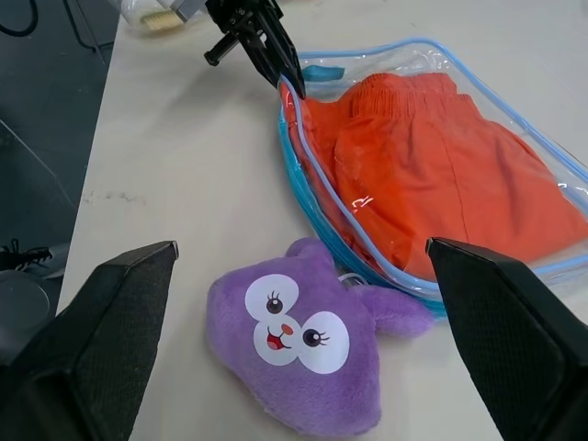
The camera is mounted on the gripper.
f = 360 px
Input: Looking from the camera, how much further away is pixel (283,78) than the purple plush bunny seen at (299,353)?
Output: approx. 5 in
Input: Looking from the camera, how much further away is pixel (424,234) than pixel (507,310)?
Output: approx. 6 in
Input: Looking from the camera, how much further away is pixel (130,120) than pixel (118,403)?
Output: approx. 11 in
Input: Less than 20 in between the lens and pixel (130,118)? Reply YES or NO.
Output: YES
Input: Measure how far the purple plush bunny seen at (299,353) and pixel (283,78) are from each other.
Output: approx. 9 in
